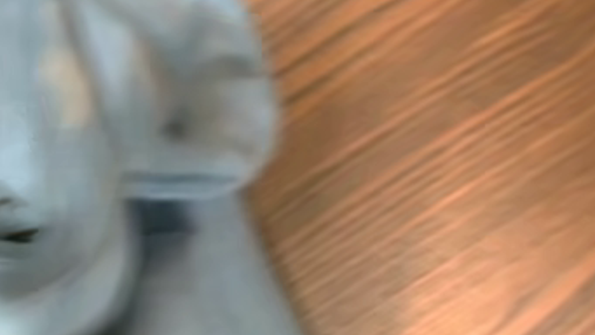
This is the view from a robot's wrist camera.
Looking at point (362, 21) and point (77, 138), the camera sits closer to point (77, 138).
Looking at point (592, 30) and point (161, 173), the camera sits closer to point (161, 173).
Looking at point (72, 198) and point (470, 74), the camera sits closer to point (72, 198).
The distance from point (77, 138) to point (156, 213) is 34 mm.
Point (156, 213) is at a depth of 166 mm.
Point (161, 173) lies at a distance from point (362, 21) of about 89 mm.
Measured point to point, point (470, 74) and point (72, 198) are 139 mm apart.
